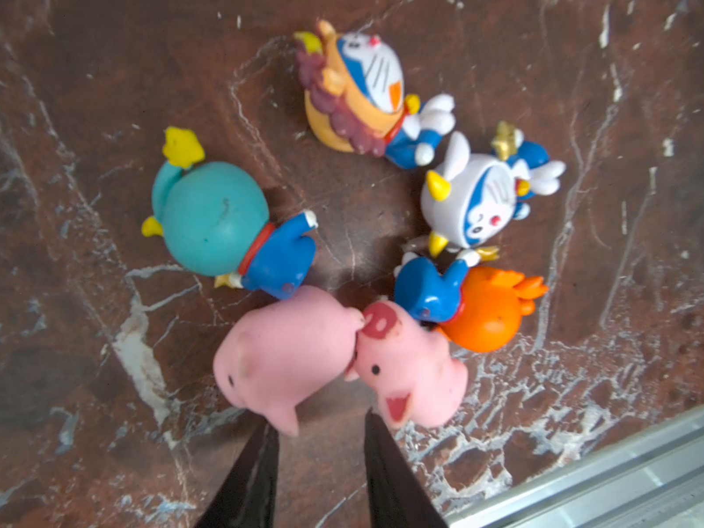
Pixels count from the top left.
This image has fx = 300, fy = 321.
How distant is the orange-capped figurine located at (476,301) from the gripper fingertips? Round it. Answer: 7 cm.
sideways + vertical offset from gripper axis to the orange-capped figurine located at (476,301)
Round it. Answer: The sideways and vertical offset from the gripper's axis to the orange-capped figurine located at (476,301) is 5 cm to the right and 3 cm up.
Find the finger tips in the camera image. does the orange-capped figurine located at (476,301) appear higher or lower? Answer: The orange-capped figurine located at (476,301) is higher in the camera image.
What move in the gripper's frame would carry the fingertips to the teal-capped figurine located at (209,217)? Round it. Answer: Measured from the fingertips in the tool frame, the teal-capped figurine located at (209,217) lies 3 cm to the left, 6 cm up and 1 cm forward.
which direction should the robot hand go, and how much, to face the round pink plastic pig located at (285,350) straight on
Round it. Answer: 1 cm to the left and 3 cm up should do it.
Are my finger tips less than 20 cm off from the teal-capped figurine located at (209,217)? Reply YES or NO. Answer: YES
